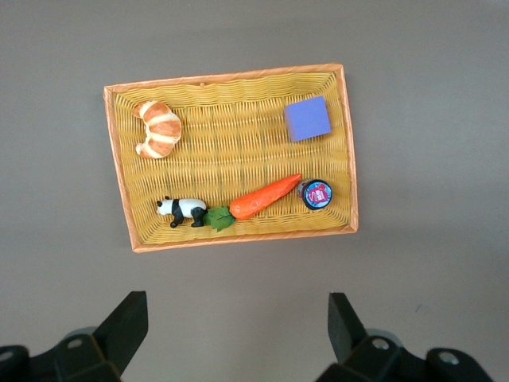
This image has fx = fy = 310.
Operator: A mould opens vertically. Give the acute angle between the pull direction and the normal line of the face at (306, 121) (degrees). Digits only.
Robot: 2
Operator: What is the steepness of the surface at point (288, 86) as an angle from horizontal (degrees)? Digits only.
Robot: 64
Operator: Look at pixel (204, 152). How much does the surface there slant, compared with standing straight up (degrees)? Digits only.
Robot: 89
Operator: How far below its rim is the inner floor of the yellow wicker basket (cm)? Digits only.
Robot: 6.2
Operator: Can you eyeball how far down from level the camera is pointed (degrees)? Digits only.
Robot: 84
